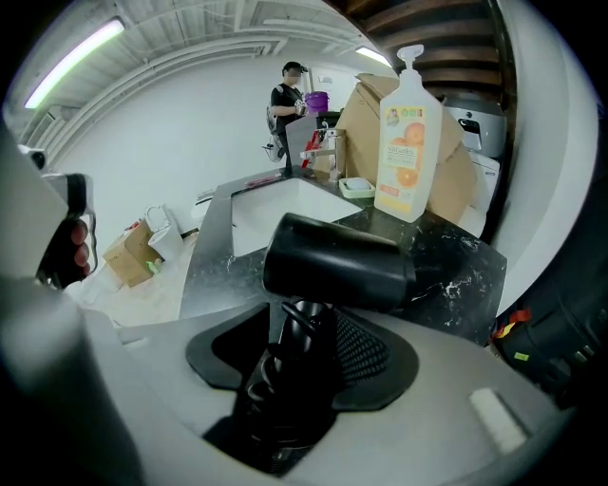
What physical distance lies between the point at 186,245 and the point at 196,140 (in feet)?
5.463

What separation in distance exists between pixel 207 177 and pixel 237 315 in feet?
8.486

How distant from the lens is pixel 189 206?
1990mm

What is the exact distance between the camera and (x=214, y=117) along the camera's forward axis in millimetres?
1512

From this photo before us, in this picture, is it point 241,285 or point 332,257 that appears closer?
point 332,257

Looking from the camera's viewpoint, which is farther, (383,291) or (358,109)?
(358,109)

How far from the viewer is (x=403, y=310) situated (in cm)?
12.9

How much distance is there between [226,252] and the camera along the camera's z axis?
0.249 m

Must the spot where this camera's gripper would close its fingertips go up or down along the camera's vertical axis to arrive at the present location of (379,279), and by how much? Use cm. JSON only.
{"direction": "up", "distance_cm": 2.7}

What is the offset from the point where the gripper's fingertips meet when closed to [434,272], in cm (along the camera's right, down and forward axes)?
(18.6, -0.5, 4.8)

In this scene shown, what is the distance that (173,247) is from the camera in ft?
5.792

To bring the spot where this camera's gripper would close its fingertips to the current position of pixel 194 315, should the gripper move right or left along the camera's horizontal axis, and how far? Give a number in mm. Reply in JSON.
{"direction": "left", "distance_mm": 138}

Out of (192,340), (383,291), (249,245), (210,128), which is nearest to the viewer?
(192,340)

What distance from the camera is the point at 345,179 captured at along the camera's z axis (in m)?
0.438

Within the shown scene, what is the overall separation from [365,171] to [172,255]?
2.616 meters

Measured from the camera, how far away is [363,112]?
277 millimetres

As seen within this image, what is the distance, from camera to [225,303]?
0.163m

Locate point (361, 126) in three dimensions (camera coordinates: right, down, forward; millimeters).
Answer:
(154, -303, 316)

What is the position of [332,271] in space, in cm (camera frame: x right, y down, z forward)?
(1.7, 2.0, 8.4)

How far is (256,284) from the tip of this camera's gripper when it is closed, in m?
0.099

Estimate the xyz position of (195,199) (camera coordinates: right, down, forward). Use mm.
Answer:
(-1801, -635, 1990)

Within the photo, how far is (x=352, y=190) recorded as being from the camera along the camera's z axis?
362 millimetres

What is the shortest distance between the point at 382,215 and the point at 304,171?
55.8 centimetres

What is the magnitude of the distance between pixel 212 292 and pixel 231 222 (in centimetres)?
21.5

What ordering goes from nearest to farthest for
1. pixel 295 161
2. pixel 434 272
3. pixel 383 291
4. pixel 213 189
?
pixel 383 291, pixel 434 272, pixel 295 161, pixel 213 189

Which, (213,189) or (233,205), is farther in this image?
(213,189)

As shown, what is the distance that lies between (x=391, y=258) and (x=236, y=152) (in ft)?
8.342
